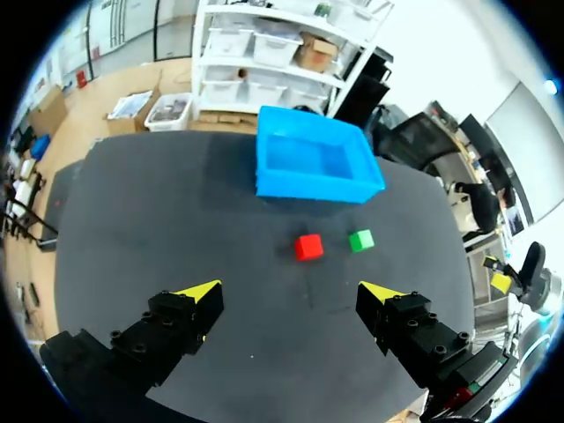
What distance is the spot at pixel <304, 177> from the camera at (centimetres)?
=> 25.8 cm
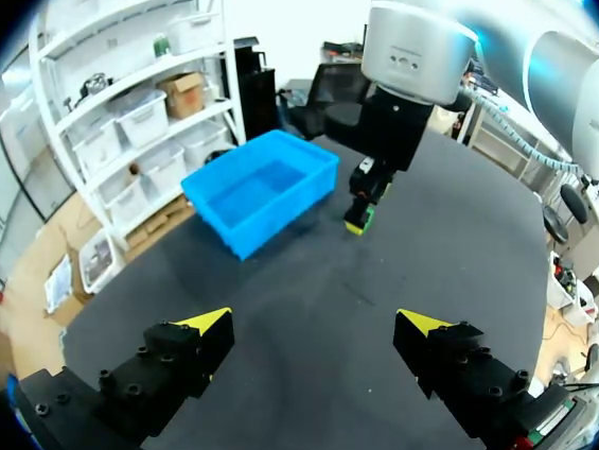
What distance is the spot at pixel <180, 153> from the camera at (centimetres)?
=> 121.8 cm
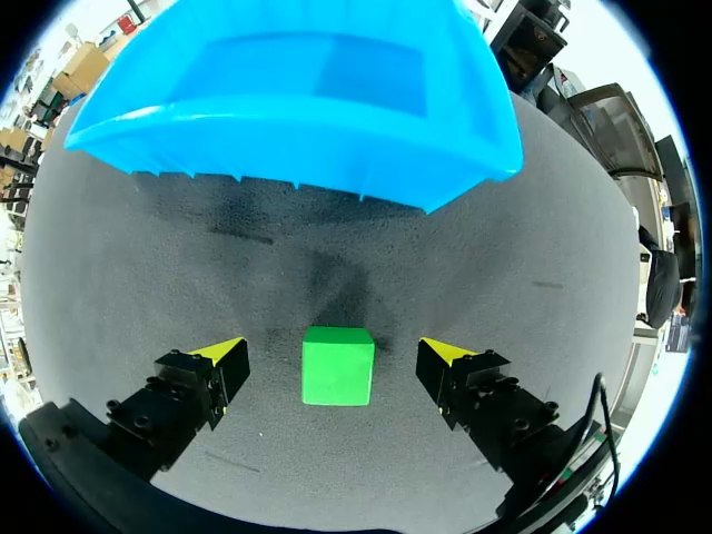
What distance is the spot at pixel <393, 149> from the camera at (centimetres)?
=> 6.4 cm
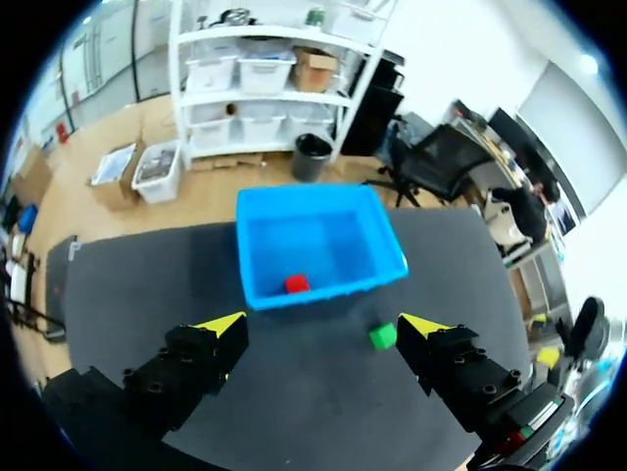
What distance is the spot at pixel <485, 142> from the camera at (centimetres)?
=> 157.0 cm
